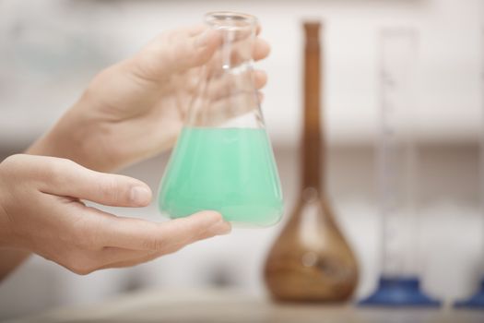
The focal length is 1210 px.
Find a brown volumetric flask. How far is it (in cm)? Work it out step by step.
Pixel: (312, 219)
Endpoints: (312, 22), (312, 299)
Size in the image = 299 − 22 = 277 px
Actual size ≈ 22.5 cm
Depth = focal length × actual size ÷ size in the image = 1210 × 22.5 ÷ 277 = 98.3 cm
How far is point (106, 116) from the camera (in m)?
0.808
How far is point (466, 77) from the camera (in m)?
1.226
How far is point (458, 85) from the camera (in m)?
1.224
